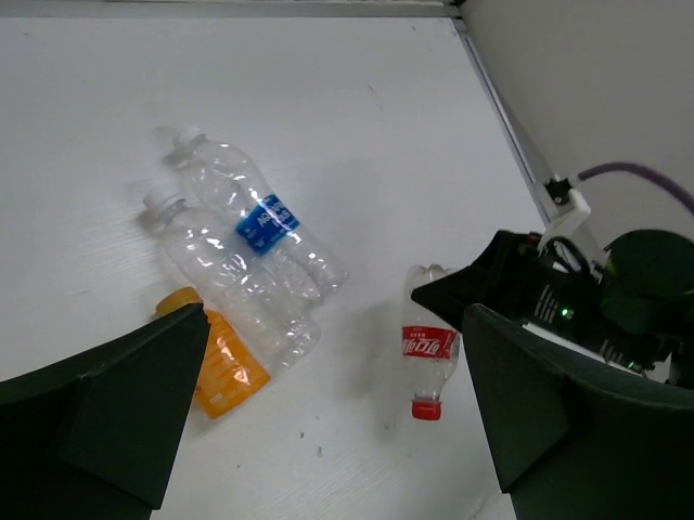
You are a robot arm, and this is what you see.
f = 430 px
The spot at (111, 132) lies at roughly 16.4 in from the camera.
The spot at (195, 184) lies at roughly 17.5 in from the camera.
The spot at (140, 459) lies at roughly 4.1 in from the camera.
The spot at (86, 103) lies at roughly 16.1 in from the camera.
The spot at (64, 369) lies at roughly 3.5 in from the camera.
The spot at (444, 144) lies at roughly 26.4 in from the camera.
